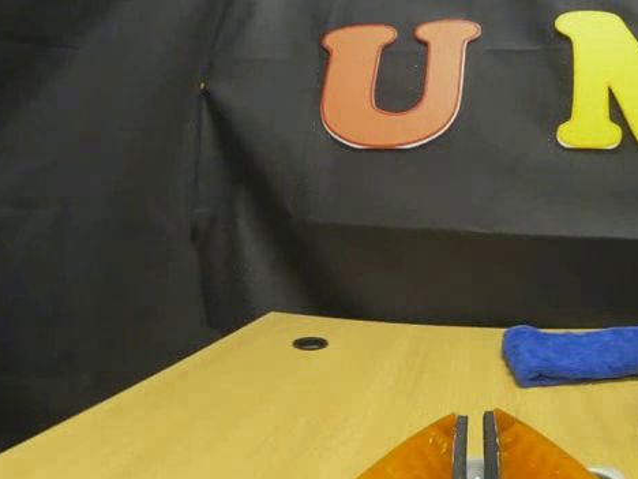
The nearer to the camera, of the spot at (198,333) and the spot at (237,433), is the spot at (237,433).
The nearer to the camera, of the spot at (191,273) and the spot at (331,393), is the spot at (331,393).
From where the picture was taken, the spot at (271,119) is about 0.835 m away.
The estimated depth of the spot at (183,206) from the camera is 0.867 m.
